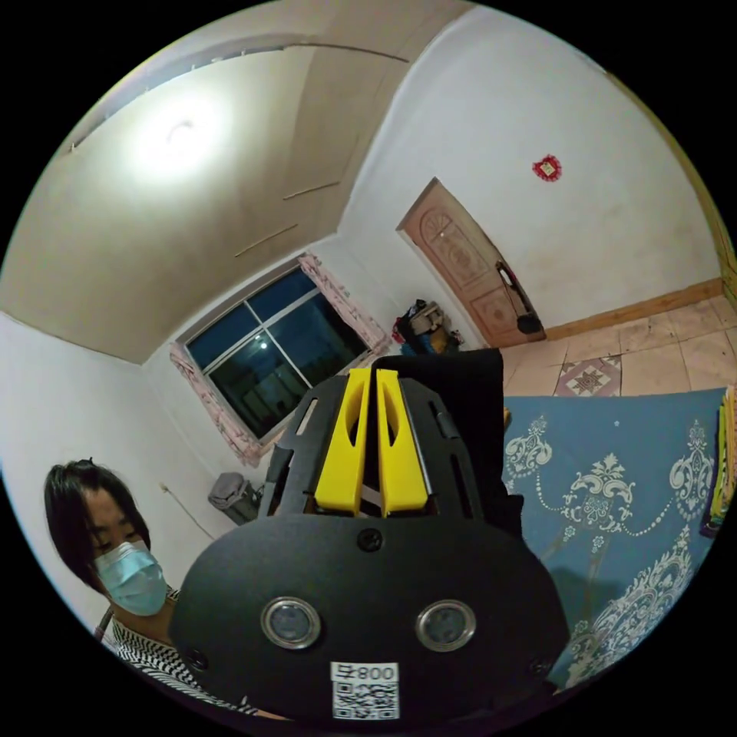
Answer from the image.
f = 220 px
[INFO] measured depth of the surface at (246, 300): 384.1 cm
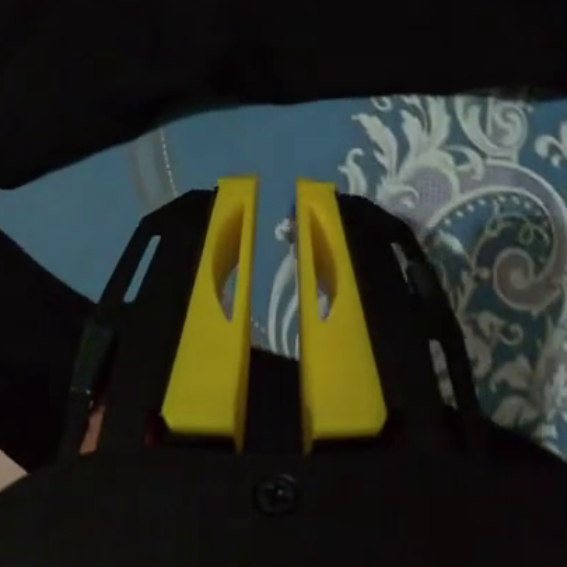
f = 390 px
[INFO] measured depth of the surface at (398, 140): 23.5 cm
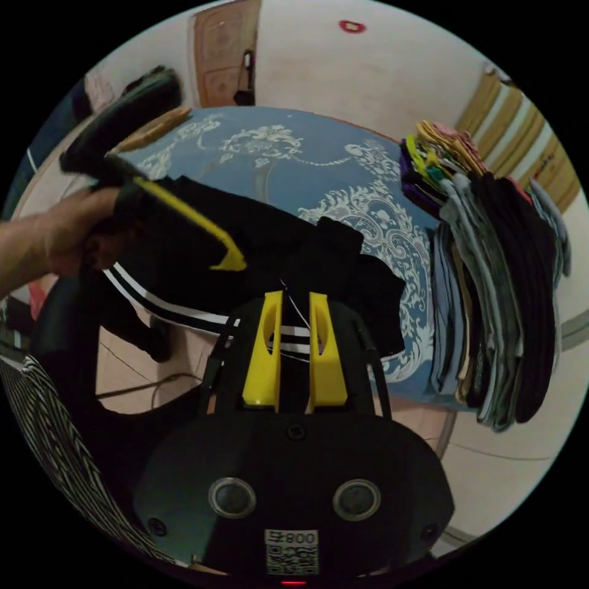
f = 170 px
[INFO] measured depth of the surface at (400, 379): 26.2 cm
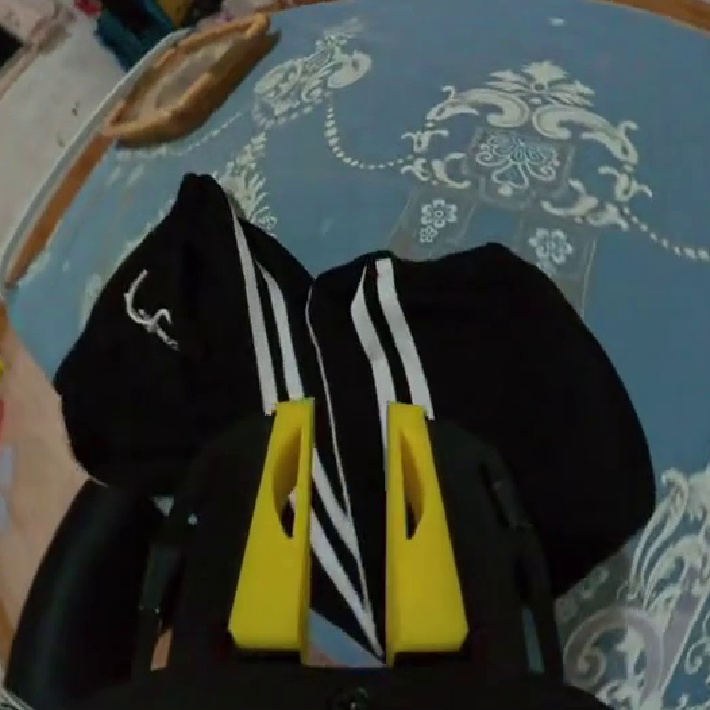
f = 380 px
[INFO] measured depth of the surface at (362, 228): 42.5 cm
